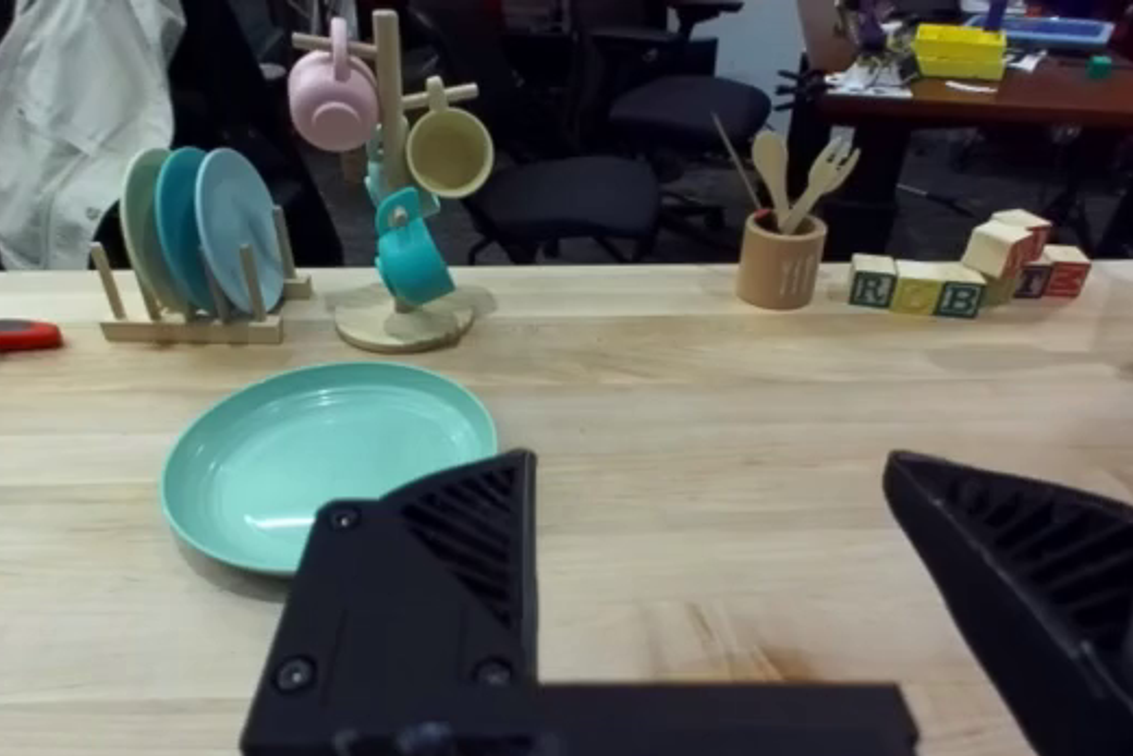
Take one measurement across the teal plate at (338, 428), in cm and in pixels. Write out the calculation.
Actual size ≈ 17.1 cm
Edge pixels: (180, 532), (442, 377)
Size in the image = sqrt((442 - 180)^2 + (532 - 377)^2) = 304 px
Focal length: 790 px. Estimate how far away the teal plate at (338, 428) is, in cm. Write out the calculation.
Depth = focal length * actual size / size in the image = 790 * 17.1 / 304 = 44.4 cm
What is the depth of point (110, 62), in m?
1.13
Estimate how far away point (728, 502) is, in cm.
43.3
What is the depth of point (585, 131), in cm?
244.5
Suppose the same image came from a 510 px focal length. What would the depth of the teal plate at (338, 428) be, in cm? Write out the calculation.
Depth = focal length * actual size / size in the image = 510 * 17.1 / 304 = 28.7 cm
